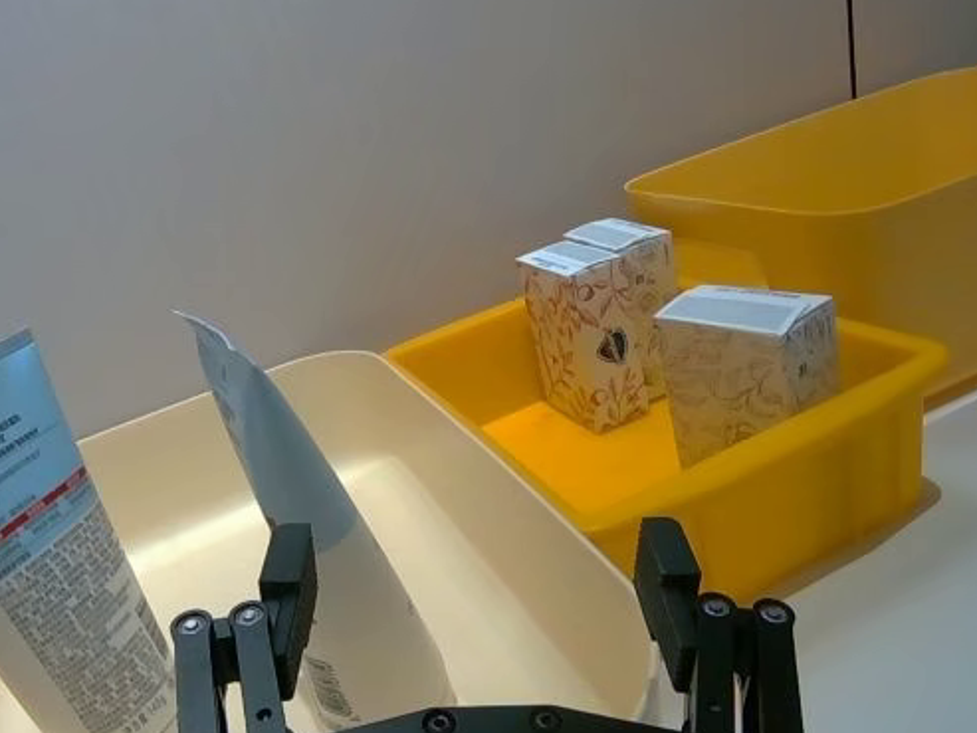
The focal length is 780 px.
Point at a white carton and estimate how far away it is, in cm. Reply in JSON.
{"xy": [750, 355], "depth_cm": 30.3}
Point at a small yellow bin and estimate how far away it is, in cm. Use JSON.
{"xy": [765, 506], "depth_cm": 29.2}
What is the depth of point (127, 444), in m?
0.45
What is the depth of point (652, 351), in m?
0.46
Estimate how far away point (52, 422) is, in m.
0.28
